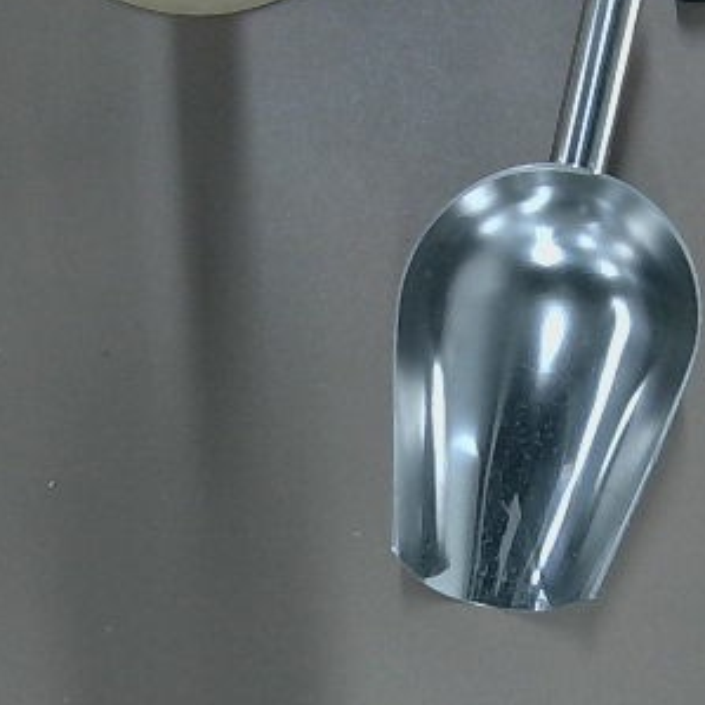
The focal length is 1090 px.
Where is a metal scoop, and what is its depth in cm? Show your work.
Location: (548, 416)
Endpoints: (418, 244), (689, 259)
Span in the image = sqrt((689 - 418)^2 + (259 - 244)^2) = 271 px
Actual span: about 8.6 cm
Depth = focal length * actual span / span in the image = 1090 * 8.6 / 271 = 34.6 cm
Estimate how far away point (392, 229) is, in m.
0.39
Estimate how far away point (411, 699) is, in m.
0.38
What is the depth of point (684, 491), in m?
0.38
